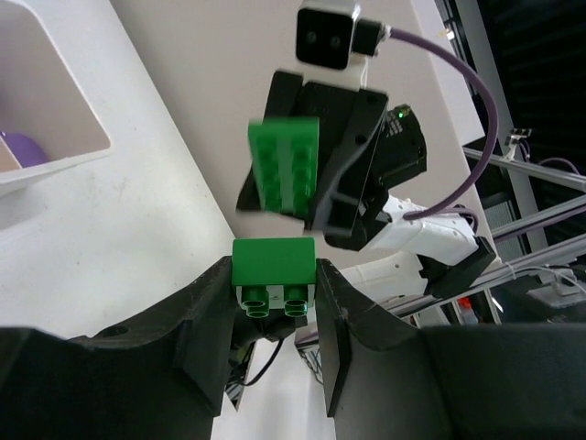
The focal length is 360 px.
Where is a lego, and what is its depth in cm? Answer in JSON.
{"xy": [273, 269], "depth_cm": 13.3}
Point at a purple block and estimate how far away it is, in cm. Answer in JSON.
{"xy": [27, 151], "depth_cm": 31.0}
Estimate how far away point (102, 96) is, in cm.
53.2
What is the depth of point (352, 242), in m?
0.383
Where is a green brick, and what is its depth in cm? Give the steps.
Location: (284, 144)
Edge pixels: (253, 166), (317, 166)
Size in the image = 317 − 253 = 64 px
True size ≈ 3.1 cm
Depth = focal length × true size ÷ size in the image = 360 × 3.1 ÷ 64 = 17.4 cm
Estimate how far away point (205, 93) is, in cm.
77.6
